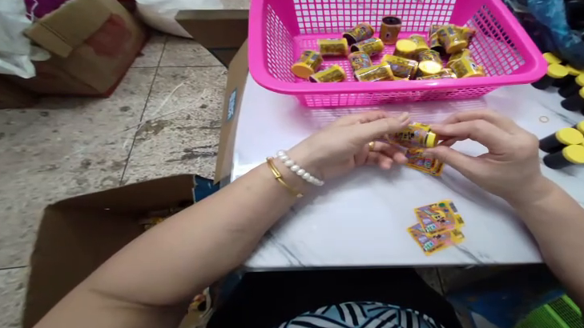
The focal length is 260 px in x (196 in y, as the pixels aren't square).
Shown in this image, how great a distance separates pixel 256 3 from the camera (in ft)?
1.099

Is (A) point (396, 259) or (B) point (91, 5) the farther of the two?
(B) point (91, 5)

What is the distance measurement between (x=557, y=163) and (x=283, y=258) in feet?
1.260

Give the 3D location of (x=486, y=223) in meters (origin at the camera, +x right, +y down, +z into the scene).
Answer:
(0.223, 0.095, 0.259)

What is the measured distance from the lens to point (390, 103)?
334 mm

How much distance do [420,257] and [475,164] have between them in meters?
0.149

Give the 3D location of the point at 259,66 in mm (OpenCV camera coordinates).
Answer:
(-33, -138, 289)

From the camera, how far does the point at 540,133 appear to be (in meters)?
0.284

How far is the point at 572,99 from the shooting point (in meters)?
0.286

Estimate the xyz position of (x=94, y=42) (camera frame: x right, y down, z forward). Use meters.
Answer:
(-0.724, -0.629, 1.229)

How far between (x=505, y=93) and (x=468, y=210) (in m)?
0.260

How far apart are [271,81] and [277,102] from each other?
0.093 meters

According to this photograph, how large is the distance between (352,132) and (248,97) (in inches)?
8.30

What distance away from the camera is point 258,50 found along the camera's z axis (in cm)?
29.8

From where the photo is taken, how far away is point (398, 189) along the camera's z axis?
0.294 metres

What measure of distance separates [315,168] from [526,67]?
0.313 m

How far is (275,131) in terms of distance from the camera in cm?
35.7

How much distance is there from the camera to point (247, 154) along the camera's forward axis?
1.145 ft

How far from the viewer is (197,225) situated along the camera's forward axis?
0.876 ft
